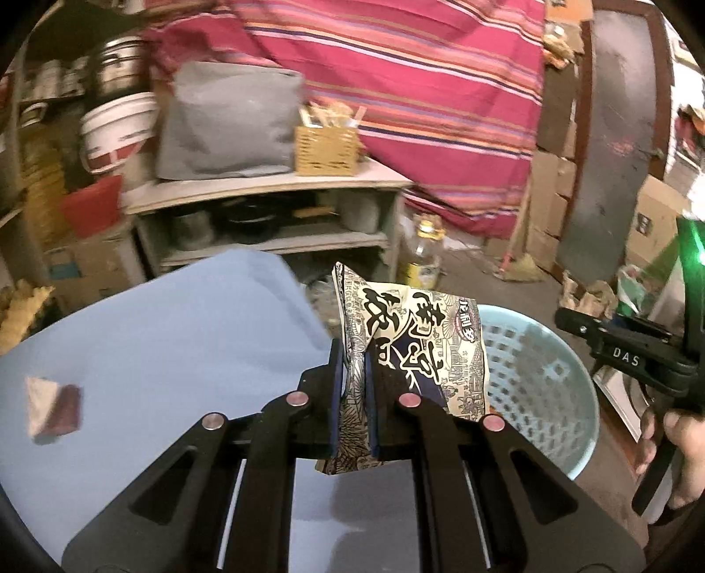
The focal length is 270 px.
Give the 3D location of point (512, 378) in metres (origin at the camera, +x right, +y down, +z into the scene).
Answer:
(0.238, 0.145, 0.336)

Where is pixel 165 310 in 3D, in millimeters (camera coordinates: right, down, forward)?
(-263, 41, 314)

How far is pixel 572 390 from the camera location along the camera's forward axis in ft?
0.77

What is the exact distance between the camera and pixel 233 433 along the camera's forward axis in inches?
2.48

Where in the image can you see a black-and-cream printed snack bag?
[418, 339]

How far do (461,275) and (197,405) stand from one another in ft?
4.35

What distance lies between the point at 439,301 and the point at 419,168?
3.377ft

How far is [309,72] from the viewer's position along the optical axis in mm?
730

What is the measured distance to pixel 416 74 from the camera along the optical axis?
31.77 inches

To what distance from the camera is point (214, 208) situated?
28.49 inches

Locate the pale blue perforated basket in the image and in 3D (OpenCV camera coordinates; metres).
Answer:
(542, 378), at (0.261, 0.135, 0.291)

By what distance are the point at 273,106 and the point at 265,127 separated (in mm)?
62

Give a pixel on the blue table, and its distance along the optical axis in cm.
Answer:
(167,344), 27.0 cm

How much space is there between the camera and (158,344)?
26.6cm

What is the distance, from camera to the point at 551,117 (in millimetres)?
1021

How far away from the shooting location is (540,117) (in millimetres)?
1068

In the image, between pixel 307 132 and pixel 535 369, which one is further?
pixel 307 132

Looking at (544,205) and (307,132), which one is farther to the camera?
(544,205)

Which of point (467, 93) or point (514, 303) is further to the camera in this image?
point (514, 303)

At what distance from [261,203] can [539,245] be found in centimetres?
152.2
